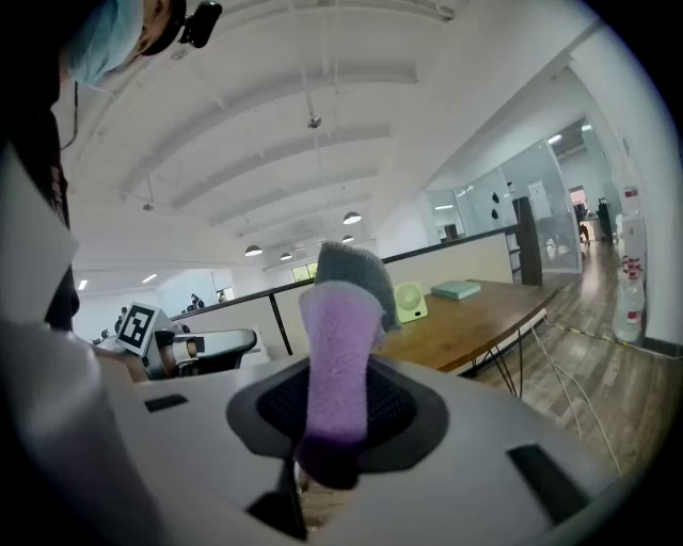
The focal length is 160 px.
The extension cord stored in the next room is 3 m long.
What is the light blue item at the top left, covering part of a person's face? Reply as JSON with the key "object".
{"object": "face mask"}
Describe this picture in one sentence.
A wide-angle view of a bright office with a soft, fuzzy piece of fabric held up in front of the camera, a desk behind it, and part of a person at the upper left.
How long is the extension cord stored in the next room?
3 m
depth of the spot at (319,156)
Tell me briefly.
Estimated at 10.4 feet.
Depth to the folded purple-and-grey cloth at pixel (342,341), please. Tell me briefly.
About 0.3 feet from the camera.
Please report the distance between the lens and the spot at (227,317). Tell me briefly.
Around 3.0 feet.
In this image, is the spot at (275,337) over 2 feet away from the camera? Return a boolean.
true
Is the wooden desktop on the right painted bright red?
No, the wooden desktop is brown.
